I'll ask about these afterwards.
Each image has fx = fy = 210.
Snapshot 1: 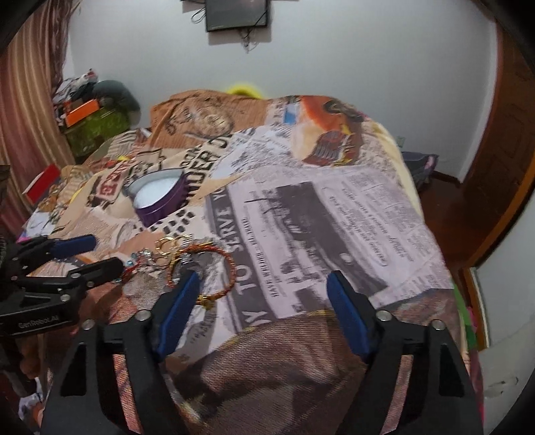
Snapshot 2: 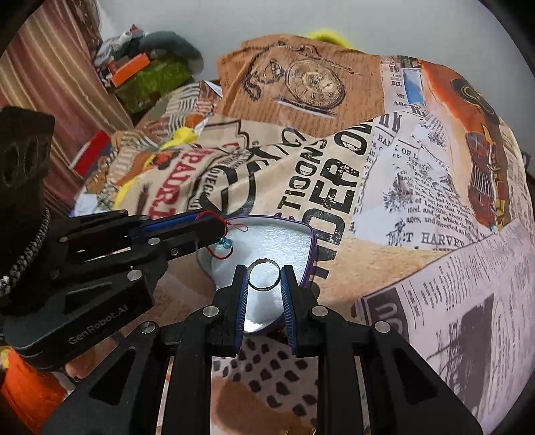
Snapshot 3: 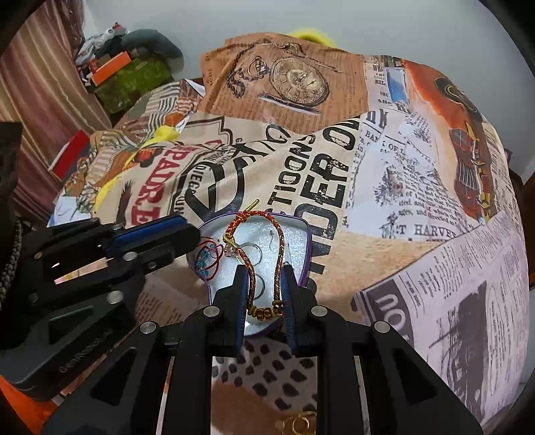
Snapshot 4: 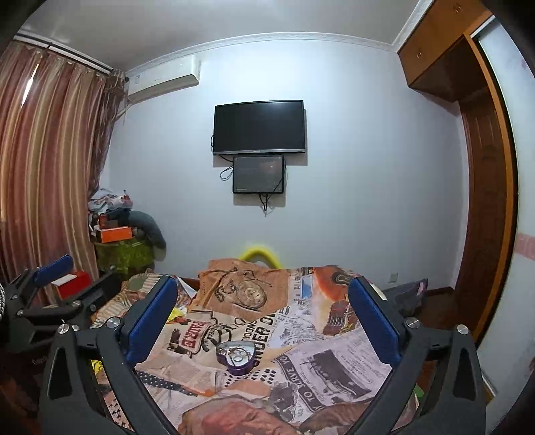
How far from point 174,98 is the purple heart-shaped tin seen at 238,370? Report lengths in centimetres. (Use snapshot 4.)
210.7 cm or so.
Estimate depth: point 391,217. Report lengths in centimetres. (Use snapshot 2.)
I'd say 16.5 cm.
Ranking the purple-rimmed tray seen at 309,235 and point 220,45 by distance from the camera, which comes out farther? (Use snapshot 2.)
I think point 220,45.
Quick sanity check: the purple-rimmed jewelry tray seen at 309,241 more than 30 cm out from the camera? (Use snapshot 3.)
No
